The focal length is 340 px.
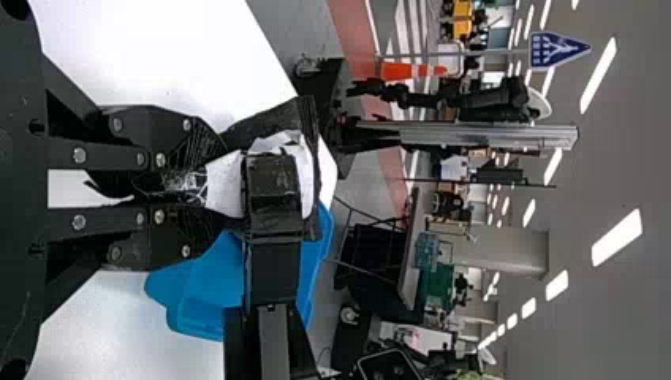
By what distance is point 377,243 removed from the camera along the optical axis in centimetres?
286.0

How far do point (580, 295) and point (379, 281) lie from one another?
3.215 m

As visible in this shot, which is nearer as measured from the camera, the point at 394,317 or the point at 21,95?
the point at 21,95

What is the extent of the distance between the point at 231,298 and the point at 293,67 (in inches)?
73.72

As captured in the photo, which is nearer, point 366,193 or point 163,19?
point 163,19

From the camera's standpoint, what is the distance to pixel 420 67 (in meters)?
3.974

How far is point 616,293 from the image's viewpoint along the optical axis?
135.95 inches

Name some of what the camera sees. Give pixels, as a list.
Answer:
- black packet (272,119)

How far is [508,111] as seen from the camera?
1.667 metres

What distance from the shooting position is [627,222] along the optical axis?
132.37 inches

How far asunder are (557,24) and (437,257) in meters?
6.788

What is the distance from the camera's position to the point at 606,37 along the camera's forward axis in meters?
4.465

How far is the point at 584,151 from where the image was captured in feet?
15.510

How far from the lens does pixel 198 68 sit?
40.7 centimetres

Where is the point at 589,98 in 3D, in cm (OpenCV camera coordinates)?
(353.1, -125.3, 472.2)

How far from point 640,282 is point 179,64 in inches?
160.53

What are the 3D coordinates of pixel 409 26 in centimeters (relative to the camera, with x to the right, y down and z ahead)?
(111.5, -248.2, 519.3)

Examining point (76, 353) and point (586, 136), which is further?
point (586, 136)
